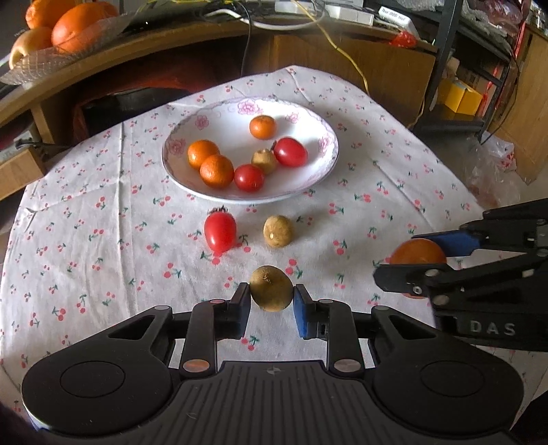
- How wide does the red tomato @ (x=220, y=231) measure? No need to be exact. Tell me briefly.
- 3cm or so.
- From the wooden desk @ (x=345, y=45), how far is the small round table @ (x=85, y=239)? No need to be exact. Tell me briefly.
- About 51cm.
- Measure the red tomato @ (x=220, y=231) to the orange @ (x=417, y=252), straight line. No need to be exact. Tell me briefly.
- Just about 15cm.
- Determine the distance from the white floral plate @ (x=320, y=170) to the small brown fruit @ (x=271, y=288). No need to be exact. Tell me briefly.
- Just about 14cm.
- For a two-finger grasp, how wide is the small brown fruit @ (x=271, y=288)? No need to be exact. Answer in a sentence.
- I'd say 3cm.
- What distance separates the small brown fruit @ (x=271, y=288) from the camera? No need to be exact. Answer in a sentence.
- It's roughly 14cm from the lens.
